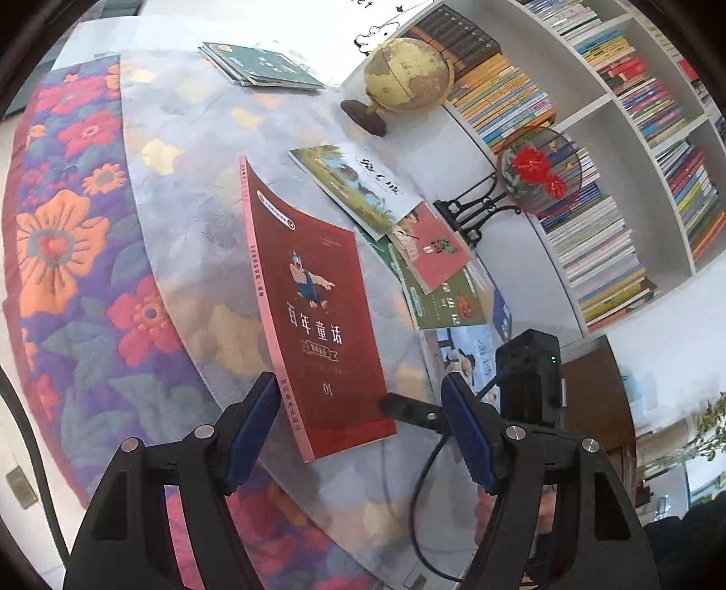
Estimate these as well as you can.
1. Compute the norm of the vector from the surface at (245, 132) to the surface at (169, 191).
14.4 centimeters
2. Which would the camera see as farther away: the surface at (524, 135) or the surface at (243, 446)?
The surface at (524, 135)
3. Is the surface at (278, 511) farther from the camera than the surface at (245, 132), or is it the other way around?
The surface at (245, 132)
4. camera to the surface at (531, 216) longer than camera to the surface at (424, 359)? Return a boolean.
True
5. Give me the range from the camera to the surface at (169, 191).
17.6 centimeters
